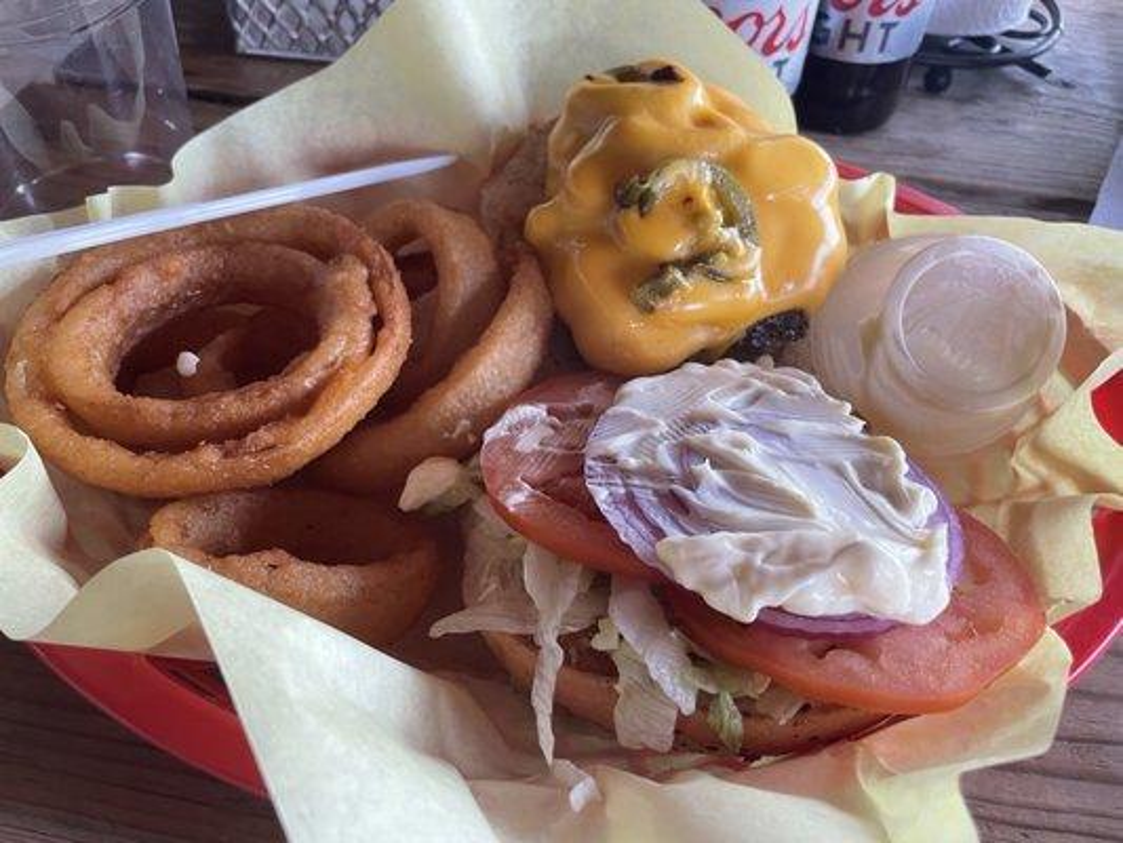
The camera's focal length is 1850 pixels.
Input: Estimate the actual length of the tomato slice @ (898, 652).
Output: 7.1 centimetres
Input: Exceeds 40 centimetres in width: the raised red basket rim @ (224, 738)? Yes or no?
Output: no
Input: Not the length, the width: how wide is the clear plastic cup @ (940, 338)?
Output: 6.1 centimetres
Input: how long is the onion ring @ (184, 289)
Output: 7.7 centimetres
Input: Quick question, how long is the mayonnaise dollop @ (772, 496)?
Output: 8.0 centimetres
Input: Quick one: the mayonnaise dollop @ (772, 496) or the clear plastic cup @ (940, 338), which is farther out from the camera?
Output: the clear plastic cup
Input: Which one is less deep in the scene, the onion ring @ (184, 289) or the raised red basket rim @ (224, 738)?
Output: the raised red basket rim
